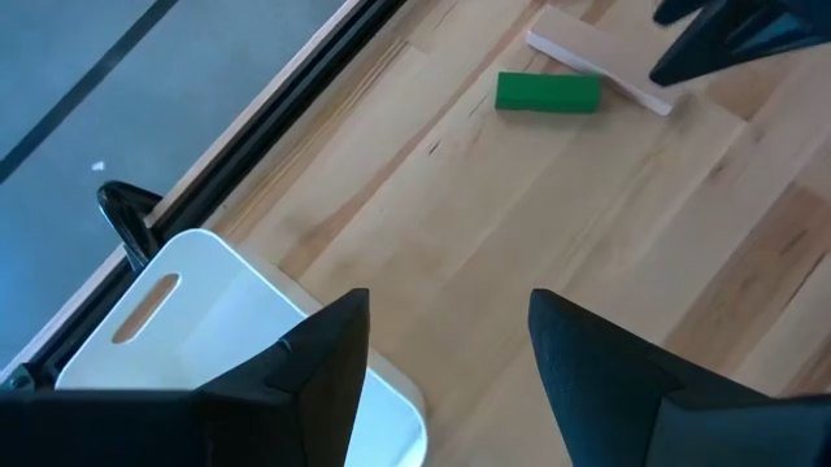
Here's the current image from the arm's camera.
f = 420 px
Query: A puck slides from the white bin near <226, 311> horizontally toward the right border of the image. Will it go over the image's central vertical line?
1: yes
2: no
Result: 1
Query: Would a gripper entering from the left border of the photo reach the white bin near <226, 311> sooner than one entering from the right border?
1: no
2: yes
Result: 2
